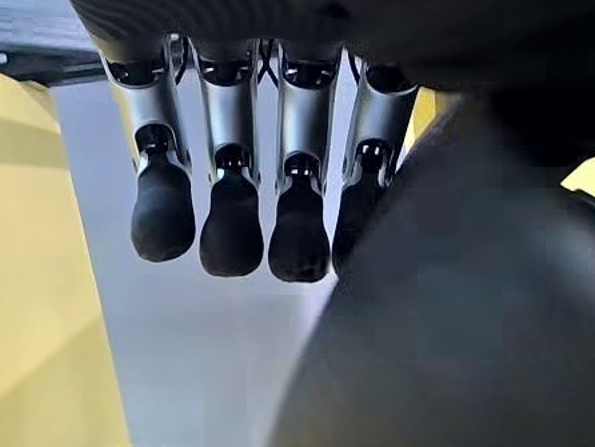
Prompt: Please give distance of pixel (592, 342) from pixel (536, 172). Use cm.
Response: 3.5

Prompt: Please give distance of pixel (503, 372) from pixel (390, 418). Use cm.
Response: 1.9

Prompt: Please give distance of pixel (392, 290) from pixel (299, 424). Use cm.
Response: 3.1

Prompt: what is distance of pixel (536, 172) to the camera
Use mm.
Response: 88

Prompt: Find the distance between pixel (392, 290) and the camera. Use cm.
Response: 8.3

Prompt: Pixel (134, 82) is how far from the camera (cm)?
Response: 11.0

